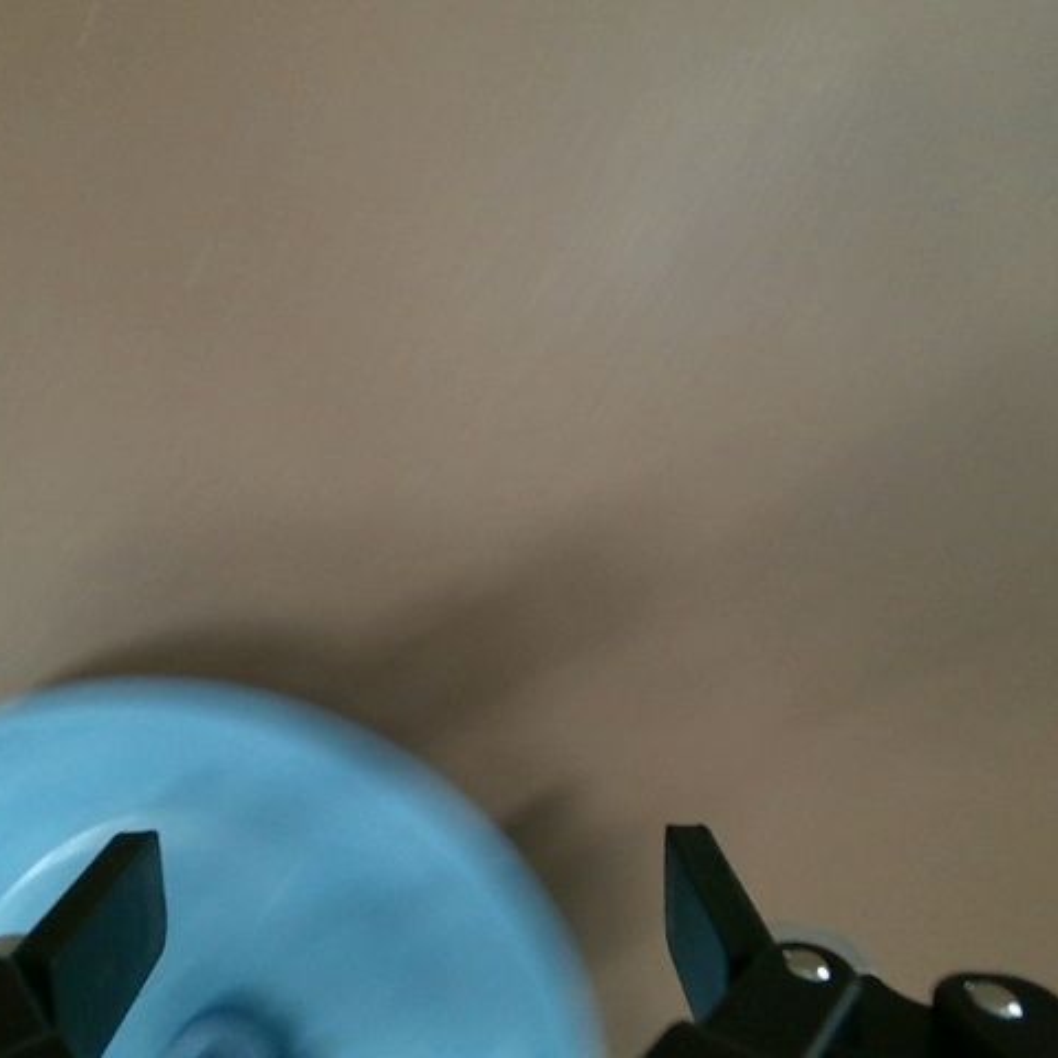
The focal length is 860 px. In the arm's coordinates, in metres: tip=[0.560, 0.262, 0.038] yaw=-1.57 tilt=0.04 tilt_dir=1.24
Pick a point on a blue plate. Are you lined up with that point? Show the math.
Blue plate: pixel (360, 920)
Spot straight below the gripper: (424, 791)
Gap right in the image: about -0.017 m
Gap up in the image: about -0.036 m
Image right, in the arm's axes = (cos(yaw), sin(yaw)) = (cos(-1.57), sin(-1.57)) = (0.001, -1.000)
Image up, in the arm's axes = (-sin(yaw), cos(yaw)) = (1.000, 0.001)
Move = gap right * image right + gap up * image up = -0.017 * (0.001, -1.000) + (-0.036) * (1.000, 0.001) = (-0.036, 0.017) m
New position = tip + move = (0.560, 0.262) + (-0.036, 0.017) = (0.524, 0.279) m
Distance to move = sqrt((-0.036)^2 + 0.017^2) = 0.040 m
Lined up (within 0.02 m)? 0.040 >= 0.02, so no
